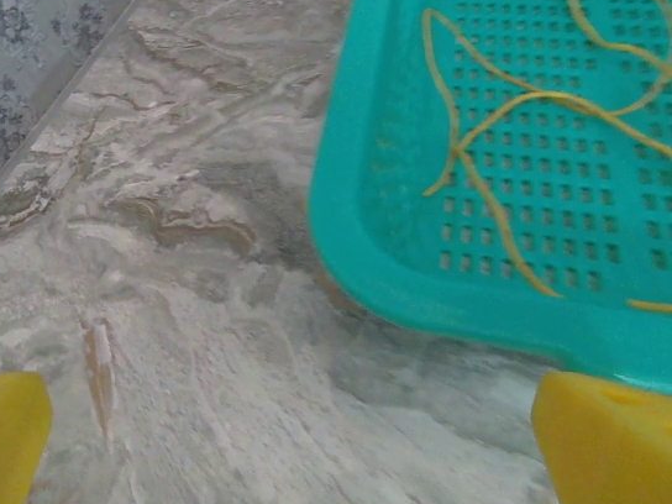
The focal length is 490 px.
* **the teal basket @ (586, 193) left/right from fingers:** 14.5 cm right.
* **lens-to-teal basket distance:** 23.4 cm.
